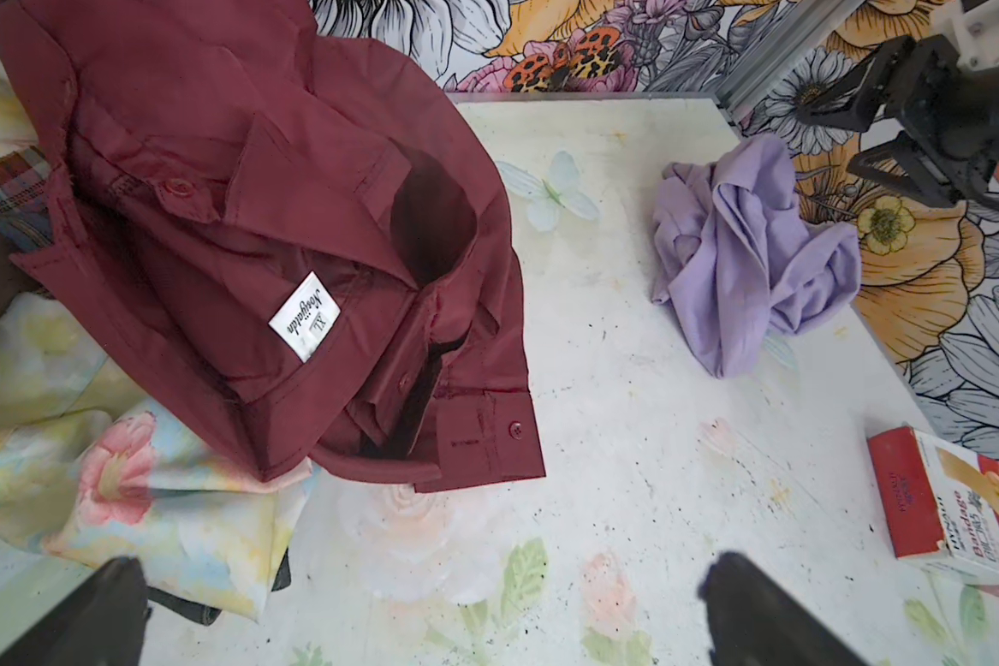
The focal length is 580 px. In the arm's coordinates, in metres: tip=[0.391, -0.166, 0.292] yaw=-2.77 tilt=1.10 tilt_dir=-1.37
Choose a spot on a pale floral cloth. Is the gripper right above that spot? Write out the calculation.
Pale floral cloth: at (35, 434)
Going straight down, the gripper lands at: (258, 664)
Gap right in the image ~ -0.111 m
Gap up in the image ~ 0.071 m
Image right, in the arm's axes = (cos(yaw), sin(yaw)) = (cos(-2.77), sin(-2.77)) = (-0.932, -0.363)
Image up, in the arm's axes = (-sin(yaw), cos(yaw)) = (0.363, -0.932)
Move = gap right * image right + gap up * image up = -0.111 * (-0.932, -0.363) + 0.071 * (0.363, -0.932) = (0.129, -0.026) m
Target = tip + move = (0.391, -0.166) + (0.129, -0.026) = (0.520, -0.192) m
Length of the move = sqrt(0.129**2 + (-0.026)**2) = 0.132 m
Lined up (within 0.02 m)? 0.132 >= 0.02, so no
